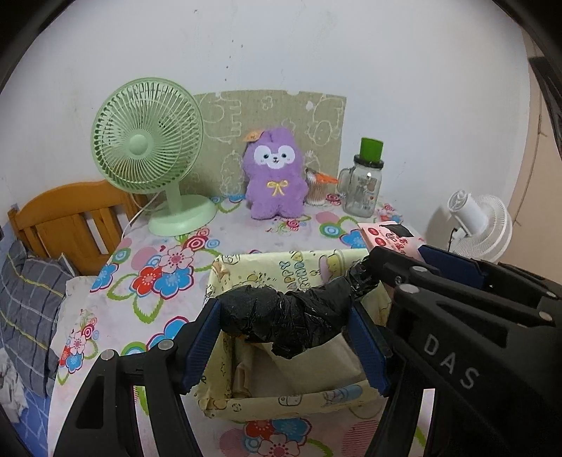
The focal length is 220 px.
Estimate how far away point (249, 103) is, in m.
0.44
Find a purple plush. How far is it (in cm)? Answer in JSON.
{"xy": [272, 164], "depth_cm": 44.1}
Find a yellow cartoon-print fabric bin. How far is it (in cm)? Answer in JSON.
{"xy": [285, 272], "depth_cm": 23.7}
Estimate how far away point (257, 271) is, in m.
0.23
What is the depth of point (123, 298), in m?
0.28
